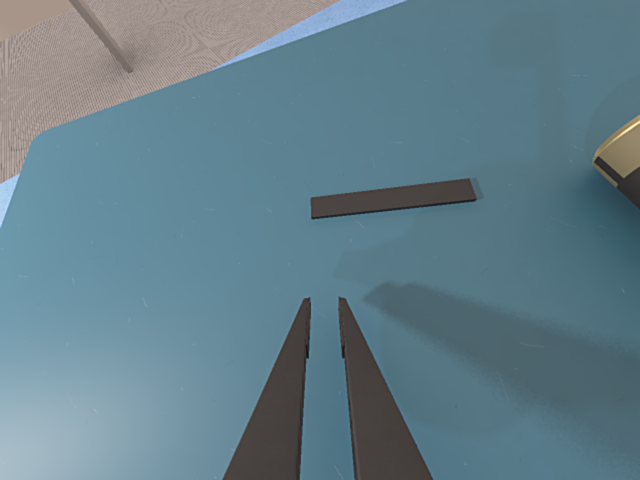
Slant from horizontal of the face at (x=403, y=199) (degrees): 0
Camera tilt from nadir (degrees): 28
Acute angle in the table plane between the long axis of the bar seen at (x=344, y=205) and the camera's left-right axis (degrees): 2
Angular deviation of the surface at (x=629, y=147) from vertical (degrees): 14
